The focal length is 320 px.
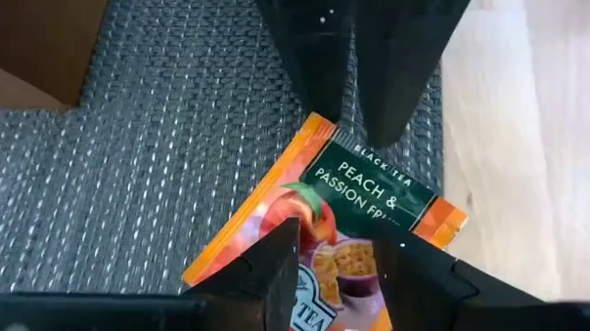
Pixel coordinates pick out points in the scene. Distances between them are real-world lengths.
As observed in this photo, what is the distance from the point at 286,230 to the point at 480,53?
11.0cm

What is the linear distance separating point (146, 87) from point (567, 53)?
0.575 feet

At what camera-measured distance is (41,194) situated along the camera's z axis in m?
0.13

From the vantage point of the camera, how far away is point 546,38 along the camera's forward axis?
0.420 ft

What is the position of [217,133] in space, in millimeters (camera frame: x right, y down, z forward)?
(-31, -13, 128)

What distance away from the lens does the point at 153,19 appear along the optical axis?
148 millimetres

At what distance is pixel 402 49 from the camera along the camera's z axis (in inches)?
3.37

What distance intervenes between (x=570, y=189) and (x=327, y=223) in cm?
8.9

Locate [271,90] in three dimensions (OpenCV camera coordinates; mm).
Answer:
(-10, -31, 132)

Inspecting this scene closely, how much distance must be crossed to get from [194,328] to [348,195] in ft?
0.27

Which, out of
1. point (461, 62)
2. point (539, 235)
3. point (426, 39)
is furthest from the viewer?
point (461, 62)

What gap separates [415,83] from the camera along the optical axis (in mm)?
93

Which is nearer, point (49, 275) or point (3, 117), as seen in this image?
point (49, 275)

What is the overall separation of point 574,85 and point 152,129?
0.17m

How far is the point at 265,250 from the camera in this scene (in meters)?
0.07

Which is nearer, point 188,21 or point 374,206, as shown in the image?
point 374,206

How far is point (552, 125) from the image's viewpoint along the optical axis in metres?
0.12

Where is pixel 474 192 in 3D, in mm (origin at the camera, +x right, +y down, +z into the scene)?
(65, 10, 113)

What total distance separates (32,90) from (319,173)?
11.4 cm

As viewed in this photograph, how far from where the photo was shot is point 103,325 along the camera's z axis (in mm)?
35

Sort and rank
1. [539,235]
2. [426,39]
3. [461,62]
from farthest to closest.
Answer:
[461,62]
[539,235]
[426,39]

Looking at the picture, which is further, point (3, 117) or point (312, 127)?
point (3, 117)

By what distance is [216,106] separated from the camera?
0.433 feet
